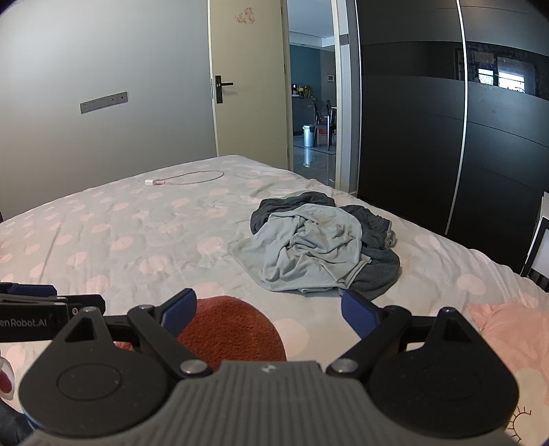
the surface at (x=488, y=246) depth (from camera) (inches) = 44
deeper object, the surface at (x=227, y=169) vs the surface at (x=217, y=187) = surface at (x=227, y=169)
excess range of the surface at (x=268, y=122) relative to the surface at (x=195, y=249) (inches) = 68
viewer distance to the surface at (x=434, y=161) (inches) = 52
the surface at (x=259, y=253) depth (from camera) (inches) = 22
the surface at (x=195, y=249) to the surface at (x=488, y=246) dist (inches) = 62
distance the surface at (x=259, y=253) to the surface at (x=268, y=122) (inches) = 82
